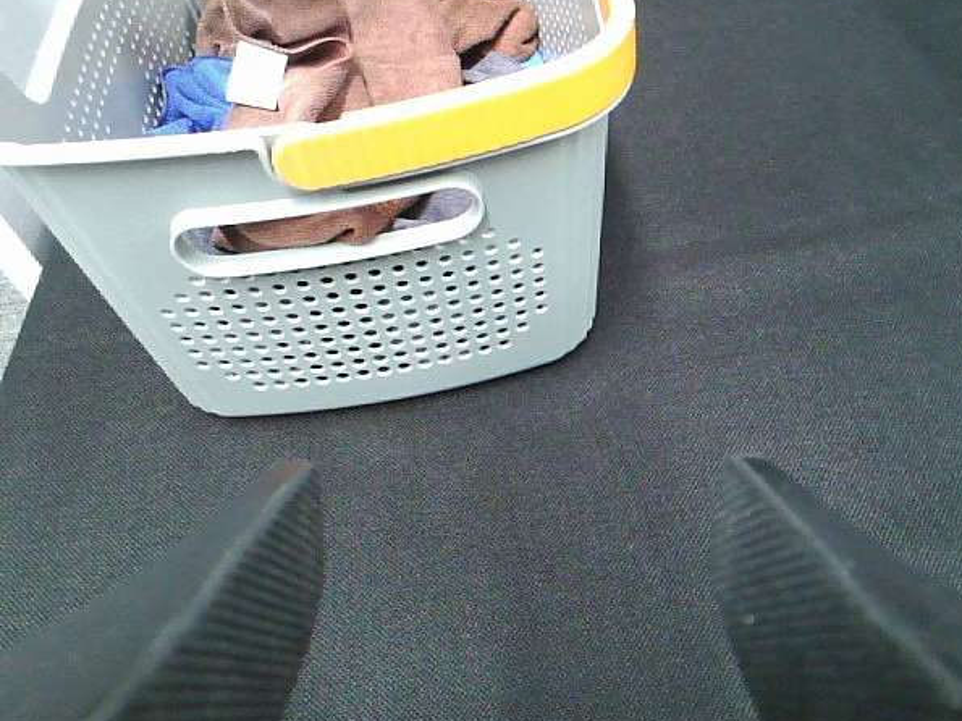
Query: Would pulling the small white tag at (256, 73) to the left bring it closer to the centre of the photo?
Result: No.
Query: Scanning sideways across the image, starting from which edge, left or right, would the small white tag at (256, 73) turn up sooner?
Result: Left.
